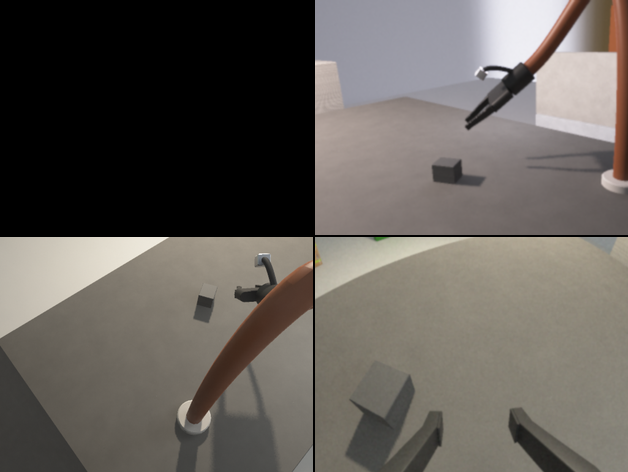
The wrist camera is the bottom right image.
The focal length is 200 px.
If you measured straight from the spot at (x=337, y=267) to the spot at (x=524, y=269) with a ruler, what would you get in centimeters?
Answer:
198.9
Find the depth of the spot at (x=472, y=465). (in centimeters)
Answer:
21.2
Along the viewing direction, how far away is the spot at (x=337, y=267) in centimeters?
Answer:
158.1
